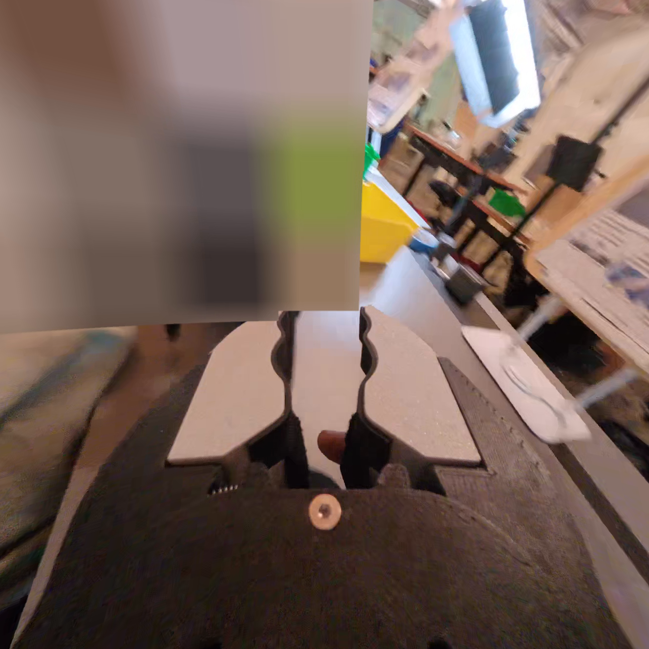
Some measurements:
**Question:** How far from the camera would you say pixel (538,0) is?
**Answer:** approx. 3.50 m

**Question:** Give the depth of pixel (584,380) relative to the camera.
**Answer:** approx. 2.17 m

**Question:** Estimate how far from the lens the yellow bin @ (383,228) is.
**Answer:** approx. 0.52 m

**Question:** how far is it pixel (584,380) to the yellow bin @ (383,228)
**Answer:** approx. 2.64 m

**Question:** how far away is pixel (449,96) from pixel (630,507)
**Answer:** approx. 6.50 m

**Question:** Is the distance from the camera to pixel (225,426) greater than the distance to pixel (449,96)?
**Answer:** no

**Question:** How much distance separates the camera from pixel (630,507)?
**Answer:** approx. 0.39 m

